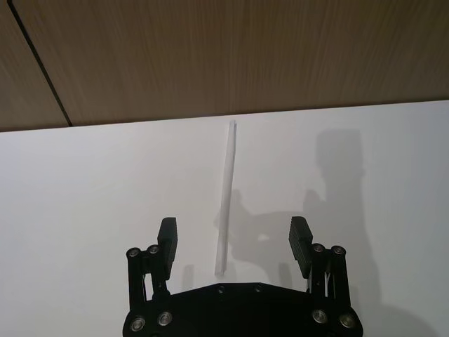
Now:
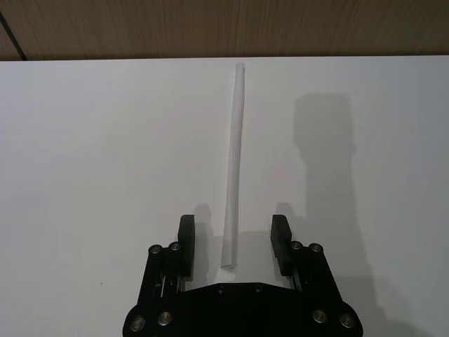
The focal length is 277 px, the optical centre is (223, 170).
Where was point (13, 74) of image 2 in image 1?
[64, 137]
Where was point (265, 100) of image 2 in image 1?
[251, 148]
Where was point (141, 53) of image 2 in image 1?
[157, 115]
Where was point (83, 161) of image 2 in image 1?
[115, 200]
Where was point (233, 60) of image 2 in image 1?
[228, 117]
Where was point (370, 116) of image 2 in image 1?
[335, 156]
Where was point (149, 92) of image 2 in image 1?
[163, 146]
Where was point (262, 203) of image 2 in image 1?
[246, 227]
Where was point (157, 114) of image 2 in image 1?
[169, 163]
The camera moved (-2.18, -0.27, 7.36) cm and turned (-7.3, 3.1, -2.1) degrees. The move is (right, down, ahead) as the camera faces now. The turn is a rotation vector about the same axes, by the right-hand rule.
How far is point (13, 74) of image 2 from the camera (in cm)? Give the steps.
Match in image 1: (64, 137)
Lens distortion: small
Corrected for the turn = (64, 137) rotated by (7.3, -3.1, 2.1) degrees = (41, 92)
Shift in x = 41 − 13 = 28 px
Pixels from centre = 41 − 223 = -182 px
Depth = (focal length × move right − pixels from centre × move ahead) ÷ shift = (277 × (-2.18) − (-182) × 7.36) ÷ 28 = (-603.86 − (-1339.52)) ÷ 28 = 735.66 ÷ 28 = 26.3 cm
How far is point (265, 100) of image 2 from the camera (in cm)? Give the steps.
Match in image 1: (251, 148)
Lens distortion: small
Corrected for the turn = (251, 148) rotated by (7.3, -3.1, 2.1) degrees = (238, 113)
Shift in x = 238 − 265 = -27 px
Pixels from centre = 238 − 223 = 15 px
Depth = (focal length × move right − pixels from centre × move ahead) ÷ shift = (277 × (-2.18) − 15 × 7.36) ÷ (-27) = (-603.86 − 110.4) ÷ (-27) = -714.26 ÷ (-27) = 26.5 cm
